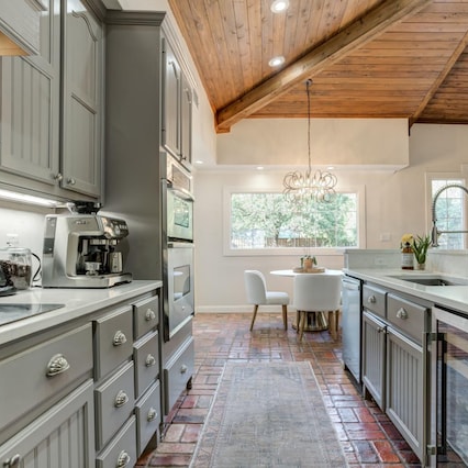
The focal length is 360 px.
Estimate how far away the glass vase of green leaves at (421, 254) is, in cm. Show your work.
Endpoints: (428, 234), (418, 269)
Actual size ≈ 28.1 cm
Size in pixels = sqrt((428 - 418)^2 + (269 - 234)^2) = 36 px
Depth = focal length * actual size / size in pixels = 360 * 28.1 / 36 = 281.0 cm
